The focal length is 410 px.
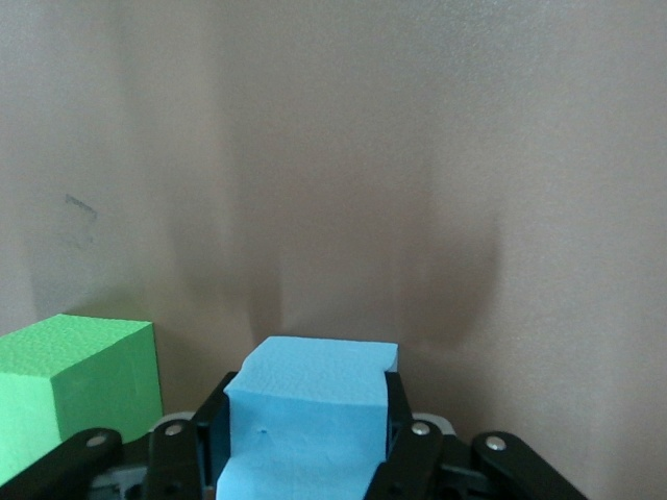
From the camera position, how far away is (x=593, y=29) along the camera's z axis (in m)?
0.14

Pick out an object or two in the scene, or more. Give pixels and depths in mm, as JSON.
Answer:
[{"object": "light blue block", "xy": [312, 400], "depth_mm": 131}, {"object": "green block", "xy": [77, 384], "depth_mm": 164}]

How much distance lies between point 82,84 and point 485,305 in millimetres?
211

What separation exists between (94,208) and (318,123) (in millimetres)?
124

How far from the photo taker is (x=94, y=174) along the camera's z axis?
199mm

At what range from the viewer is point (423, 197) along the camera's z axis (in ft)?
0.54

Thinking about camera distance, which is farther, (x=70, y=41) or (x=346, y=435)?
(x=70, y=41)

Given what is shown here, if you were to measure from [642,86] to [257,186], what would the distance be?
0.15 metres

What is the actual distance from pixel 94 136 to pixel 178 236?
0.06m

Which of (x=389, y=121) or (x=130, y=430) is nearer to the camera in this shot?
(x=389, y=121)

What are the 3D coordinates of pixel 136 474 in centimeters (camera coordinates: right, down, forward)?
(-5.2, 5.7, 10.3)

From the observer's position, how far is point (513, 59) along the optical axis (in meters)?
0.15

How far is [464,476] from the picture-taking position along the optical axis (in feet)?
0.34

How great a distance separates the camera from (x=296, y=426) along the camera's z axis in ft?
0.43

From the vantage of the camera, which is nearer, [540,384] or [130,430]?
[540,384]

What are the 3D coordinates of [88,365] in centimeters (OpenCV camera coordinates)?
(-10.5, 4.7, 16.9)

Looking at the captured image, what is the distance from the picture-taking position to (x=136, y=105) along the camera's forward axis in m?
0.19

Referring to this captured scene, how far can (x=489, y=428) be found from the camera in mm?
176
